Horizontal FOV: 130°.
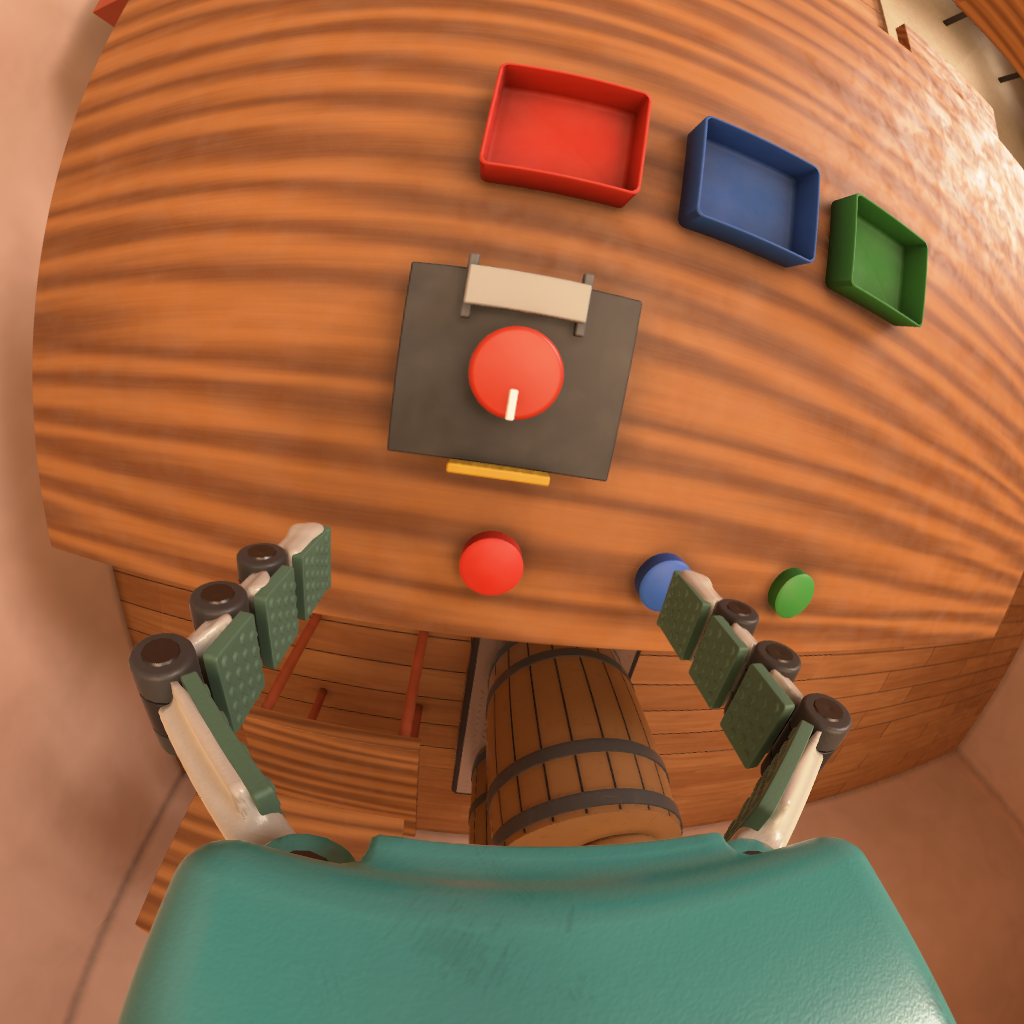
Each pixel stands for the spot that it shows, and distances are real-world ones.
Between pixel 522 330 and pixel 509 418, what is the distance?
6.1cm

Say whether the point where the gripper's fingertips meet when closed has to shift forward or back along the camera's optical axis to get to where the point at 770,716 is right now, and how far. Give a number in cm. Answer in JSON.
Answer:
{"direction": "back", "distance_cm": 6.1}

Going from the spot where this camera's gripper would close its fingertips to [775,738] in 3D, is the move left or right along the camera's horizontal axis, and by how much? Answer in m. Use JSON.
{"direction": "right", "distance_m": 0.066}

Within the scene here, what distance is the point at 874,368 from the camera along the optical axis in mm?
386

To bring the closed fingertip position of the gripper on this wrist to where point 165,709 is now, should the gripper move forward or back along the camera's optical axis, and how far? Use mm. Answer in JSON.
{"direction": "back", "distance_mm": 87}

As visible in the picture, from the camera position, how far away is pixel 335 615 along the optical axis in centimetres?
45.2

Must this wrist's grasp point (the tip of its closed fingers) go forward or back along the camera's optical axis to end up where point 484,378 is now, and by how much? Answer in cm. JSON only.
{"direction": "forward", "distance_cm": 15.0}

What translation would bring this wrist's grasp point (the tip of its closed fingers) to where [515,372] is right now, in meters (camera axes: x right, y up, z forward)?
(0.005, 0.117, 0.150)

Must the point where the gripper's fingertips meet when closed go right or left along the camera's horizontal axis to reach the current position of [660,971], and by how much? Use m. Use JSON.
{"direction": "right", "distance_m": 0.016}

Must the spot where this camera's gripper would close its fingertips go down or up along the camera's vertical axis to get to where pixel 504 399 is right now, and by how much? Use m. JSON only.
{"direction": "up", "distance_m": 0.100}

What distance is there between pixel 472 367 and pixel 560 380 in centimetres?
6.1

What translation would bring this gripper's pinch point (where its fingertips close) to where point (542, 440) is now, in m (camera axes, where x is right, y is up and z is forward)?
(0.027, 0.078, 0.203)

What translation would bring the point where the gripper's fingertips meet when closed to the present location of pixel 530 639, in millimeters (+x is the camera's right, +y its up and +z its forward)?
(23, -114, 325)

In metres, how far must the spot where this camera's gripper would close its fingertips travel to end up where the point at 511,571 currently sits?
0.274

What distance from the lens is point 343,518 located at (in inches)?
16.37

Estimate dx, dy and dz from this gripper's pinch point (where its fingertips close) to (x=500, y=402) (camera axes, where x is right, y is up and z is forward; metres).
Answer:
(-0.005, 0.098, 0.157)

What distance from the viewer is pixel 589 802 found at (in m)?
0.623

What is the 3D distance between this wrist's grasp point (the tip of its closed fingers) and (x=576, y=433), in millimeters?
225

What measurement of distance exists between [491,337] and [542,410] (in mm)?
62

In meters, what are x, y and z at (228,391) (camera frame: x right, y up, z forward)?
(-0.272, 0.116, 0.366)
